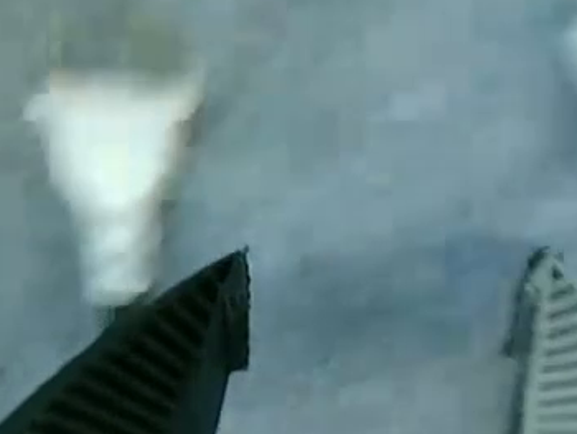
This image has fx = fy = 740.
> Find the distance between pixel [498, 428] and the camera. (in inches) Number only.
5.2
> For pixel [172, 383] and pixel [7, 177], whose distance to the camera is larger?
pixel [7, 177]
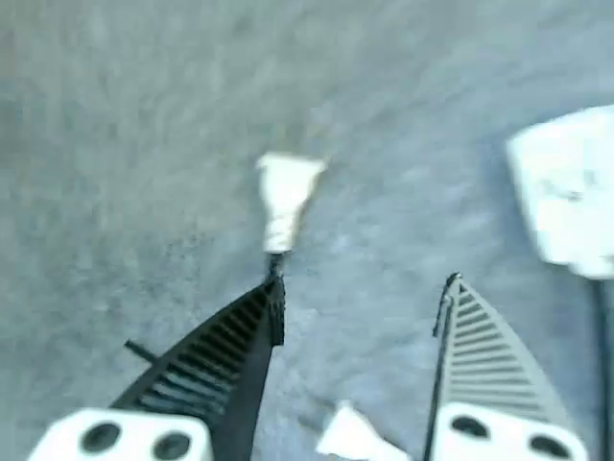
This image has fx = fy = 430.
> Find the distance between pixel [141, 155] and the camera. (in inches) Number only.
6.9
